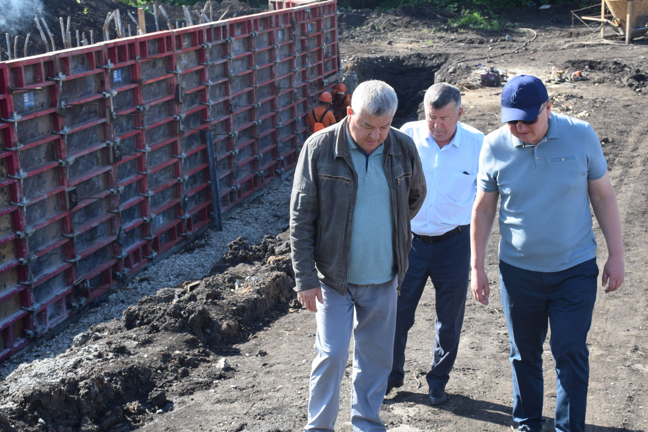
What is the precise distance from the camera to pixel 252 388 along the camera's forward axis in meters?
5.92

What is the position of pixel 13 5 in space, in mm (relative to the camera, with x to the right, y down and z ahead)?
(-7925, -5368, 18998)

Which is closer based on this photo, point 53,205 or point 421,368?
point 421,368

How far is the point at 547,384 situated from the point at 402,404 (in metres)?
1.09

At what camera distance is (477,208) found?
444cm

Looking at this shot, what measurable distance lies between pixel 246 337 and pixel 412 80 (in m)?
15.8

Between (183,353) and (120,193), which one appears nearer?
(183,353)

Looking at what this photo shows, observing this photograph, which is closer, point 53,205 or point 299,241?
point 299,241

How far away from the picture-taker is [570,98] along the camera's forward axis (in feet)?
52.0

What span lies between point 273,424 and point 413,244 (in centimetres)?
158

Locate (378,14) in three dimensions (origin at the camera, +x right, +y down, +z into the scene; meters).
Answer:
(2.21, -8.17, 30.15)

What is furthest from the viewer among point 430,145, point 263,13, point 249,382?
point 263,13

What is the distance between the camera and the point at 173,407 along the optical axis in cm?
585

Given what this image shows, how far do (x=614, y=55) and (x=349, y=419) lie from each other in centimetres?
1747

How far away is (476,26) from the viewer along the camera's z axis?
1100 inches

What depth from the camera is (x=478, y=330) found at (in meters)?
6.59

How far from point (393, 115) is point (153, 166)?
6.98 metres

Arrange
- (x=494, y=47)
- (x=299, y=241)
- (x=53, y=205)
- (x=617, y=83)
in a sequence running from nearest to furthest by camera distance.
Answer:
(x=299, y=241) → (x=53, y=205) → (x=617, y=83) → (x=494, y=47)

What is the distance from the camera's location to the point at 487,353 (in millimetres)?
6072

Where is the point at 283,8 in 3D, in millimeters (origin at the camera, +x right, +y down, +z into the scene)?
(-1016, -5138, 18443)

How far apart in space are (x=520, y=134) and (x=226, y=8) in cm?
2270

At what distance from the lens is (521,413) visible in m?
4.48

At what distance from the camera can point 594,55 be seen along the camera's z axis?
65.7 ft
